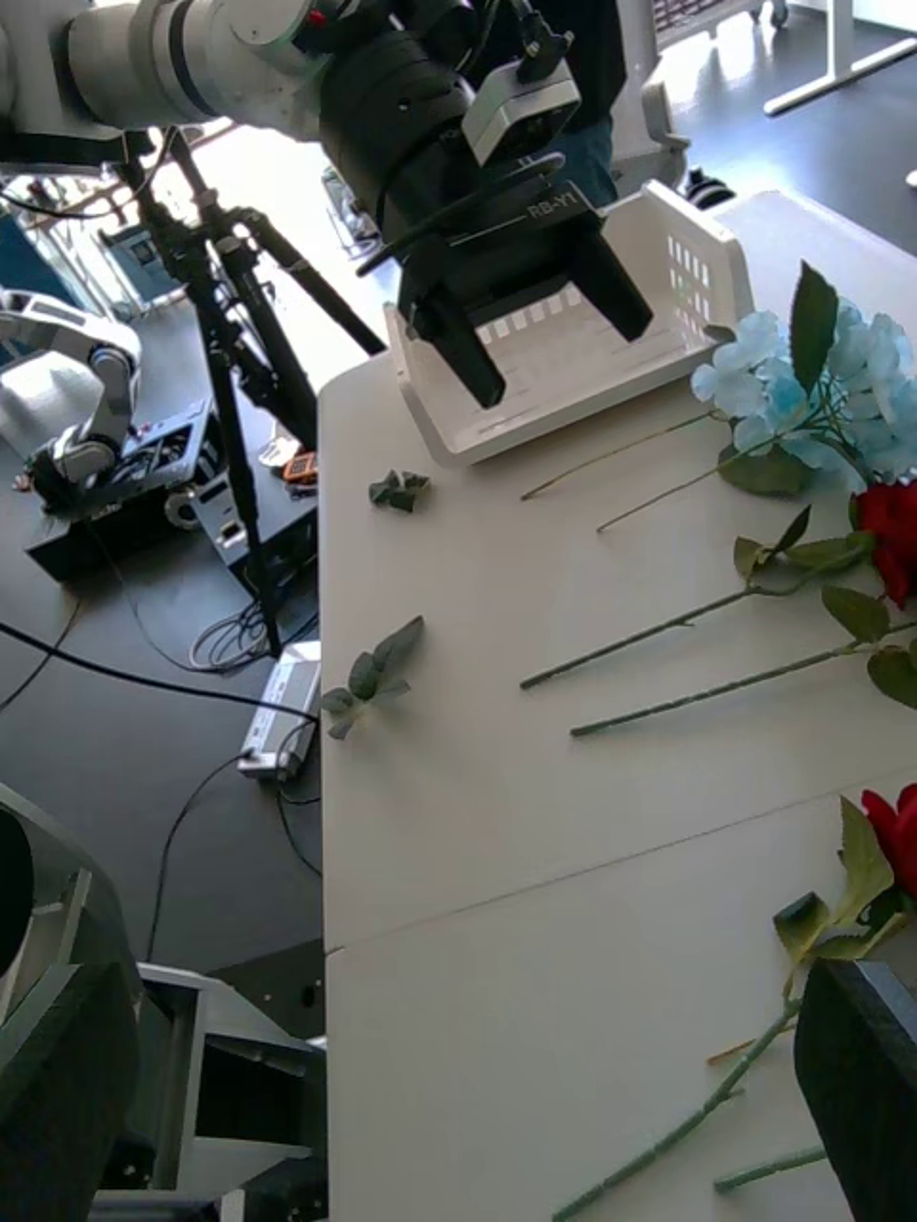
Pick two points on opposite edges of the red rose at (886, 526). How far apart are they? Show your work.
Real size ≈ 7.5 cm
Opposite edges: (886, 485), (886, 592)
Apparent size = 592 - 485 = 107 px
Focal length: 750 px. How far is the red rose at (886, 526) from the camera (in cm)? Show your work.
Depth = focal length × real size / apparent size = 750 × 7.5 / 107 = 52.6 cm
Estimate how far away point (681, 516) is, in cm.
67.7
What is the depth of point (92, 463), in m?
2.513
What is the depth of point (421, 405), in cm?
77.4
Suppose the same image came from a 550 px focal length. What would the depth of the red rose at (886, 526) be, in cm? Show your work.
Depth = focal length × real size / apparent size = 550 × 7.5 / 107 = 38.6 cm
